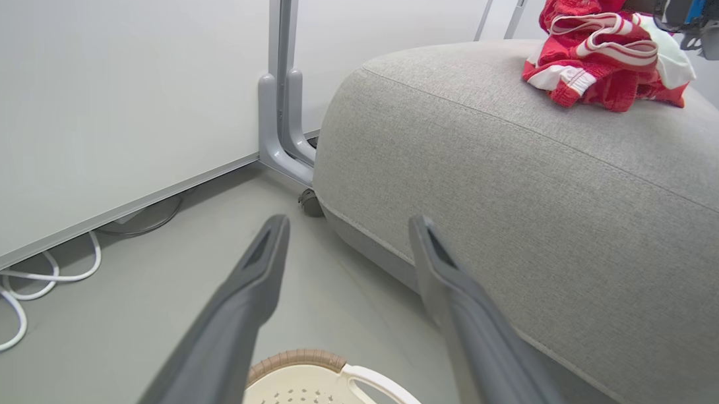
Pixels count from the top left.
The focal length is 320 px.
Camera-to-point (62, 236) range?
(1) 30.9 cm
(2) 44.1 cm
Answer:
2
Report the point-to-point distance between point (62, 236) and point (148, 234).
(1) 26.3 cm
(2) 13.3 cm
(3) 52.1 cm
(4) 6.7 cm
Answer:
2
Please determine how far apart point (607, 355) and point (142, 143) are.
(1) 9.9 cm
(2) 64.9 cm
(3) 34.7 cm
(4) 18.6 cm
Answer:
2
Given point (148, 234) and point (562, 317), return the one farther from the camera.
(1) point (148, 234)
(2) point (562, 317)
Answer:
1
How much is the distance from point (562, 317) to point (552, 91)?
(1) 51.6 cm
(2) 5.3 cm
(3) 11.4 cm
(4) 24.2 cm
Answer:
4
